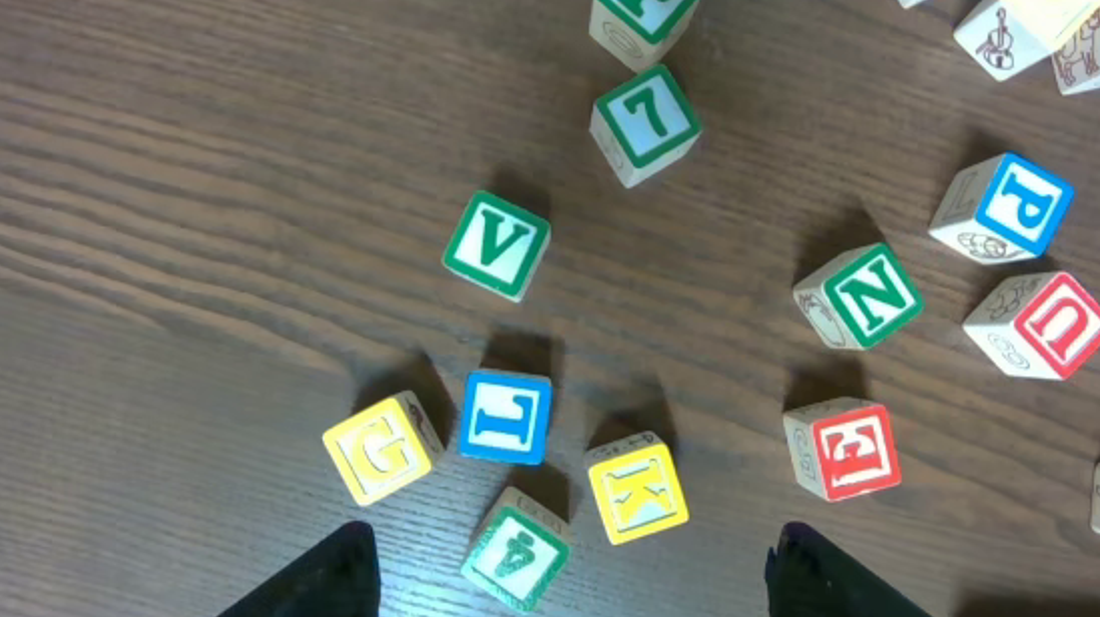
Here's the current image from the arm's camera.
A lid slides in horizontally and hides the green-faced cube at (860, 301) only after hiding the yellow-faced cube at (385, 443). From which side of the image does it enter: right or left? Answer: left
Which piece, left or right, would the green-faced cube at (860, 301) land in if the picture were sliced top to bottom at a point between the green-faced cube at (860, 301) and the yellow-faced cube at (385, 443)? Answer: right
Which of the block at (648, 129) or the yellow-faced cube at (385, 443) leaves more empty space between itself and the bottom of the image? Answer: the block
